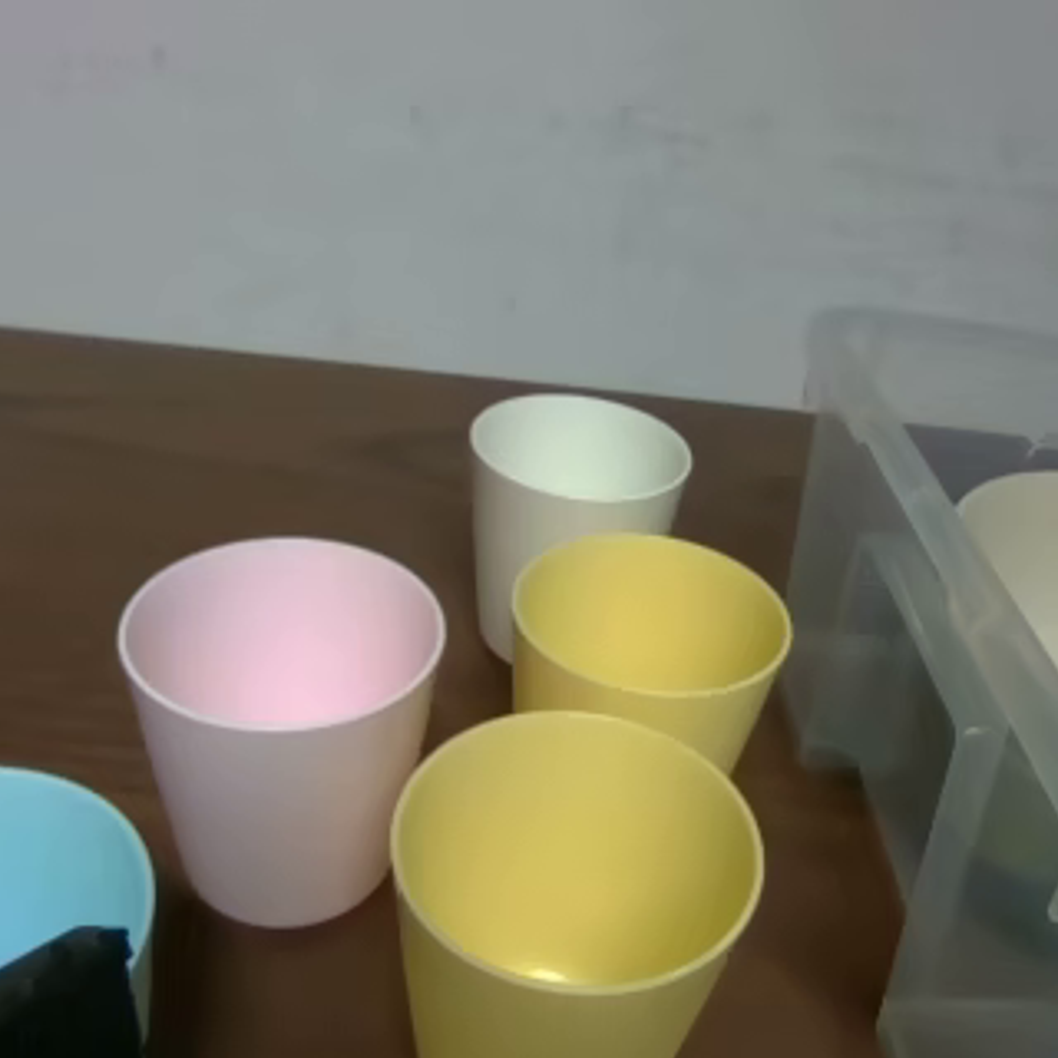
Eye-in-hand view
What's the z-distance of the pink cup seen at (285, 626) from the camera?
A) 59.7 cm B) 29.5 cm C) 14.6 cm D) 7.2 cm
B)

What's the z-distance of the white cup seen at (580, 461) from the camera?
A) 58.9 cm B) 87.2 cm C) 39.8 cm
C)

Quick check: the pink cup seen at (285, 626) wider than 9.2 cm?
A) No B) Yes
A)

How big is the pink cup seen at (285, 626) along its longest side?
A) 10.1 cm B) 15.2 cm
A)

